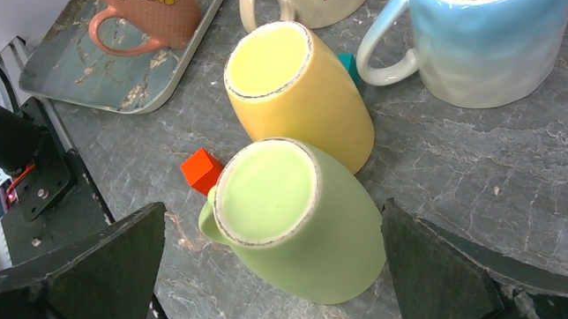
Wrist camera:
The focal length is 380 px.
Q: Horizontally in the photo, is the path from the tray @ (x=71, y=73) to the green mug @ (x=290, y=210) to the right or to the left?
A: Right.
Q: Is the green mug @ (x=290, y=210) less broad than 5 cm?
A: No.
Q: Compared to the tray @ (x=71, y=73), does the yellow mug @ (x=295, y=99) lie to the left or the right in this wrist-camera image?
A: Right.
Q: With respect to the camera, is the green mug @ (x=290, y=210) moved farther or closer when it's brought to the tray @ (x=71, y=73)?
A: Farther.
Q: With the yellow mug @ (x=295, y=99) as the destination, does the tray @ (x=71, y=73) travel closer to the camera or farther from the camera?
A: Closer.
